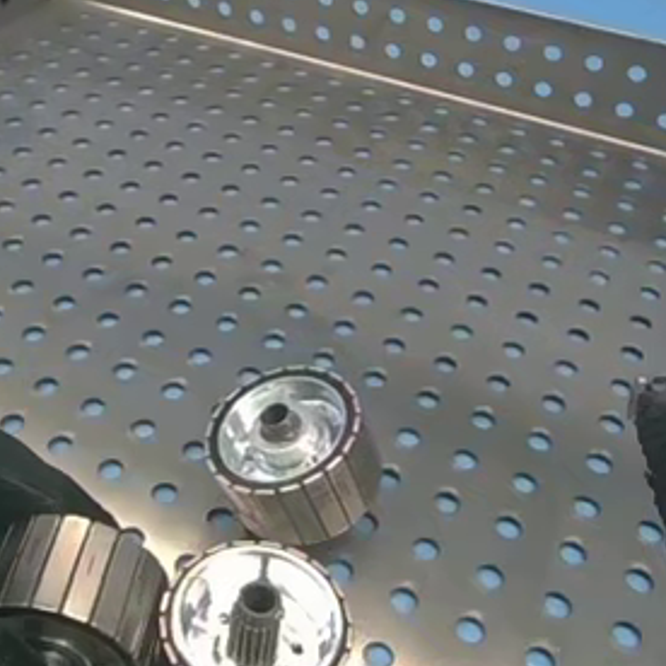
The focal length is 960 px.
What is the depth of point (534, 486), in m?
0.25
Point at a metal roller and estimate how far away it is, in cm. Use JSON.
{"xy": [295, 459], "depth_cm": 21.6}
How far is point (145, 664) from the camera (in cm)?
18.8
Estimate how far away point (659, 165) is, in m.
0.36
